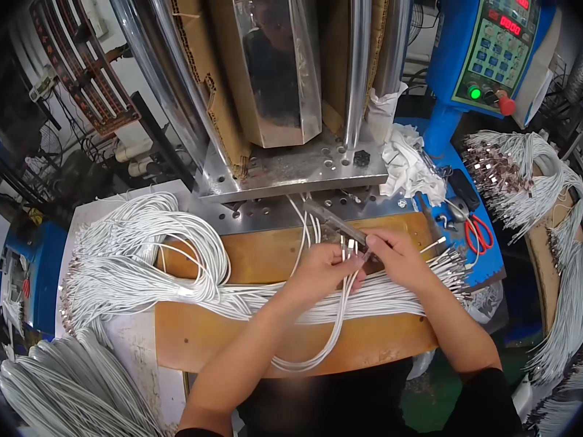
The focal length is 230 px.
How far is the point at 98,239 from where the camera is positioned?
43.1 centimetres

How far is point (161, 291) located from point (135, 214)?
0.762ft

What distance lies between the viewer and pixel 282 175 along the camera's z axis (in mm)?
312

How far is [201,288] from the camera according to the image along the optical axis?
324 mm

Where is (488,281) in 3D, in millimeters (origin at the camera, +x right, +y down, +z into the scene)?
(397, 127, 305)

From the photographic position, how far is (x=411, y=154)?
40.7 cm

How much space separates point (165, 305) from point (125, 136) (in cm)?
108.4

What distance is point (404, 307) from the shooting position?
309 mm

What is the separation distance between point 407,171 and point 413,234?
0.13 m

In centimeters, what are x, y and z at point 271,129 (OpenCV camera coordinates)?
(-2.5, -11.0, 26.3)

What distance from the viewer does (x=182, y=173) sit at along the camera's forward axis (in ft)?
1.39

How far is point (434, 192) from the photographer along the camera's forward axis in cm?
39.2

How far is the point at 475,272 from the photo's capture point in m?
0.31

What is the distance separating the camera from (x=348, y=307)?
12.54 inches

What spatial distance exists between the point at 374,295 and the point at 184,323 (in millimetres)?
332

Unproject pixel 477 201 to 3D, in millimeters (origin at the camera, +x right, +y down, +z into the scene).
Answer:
(412, -37, 371)
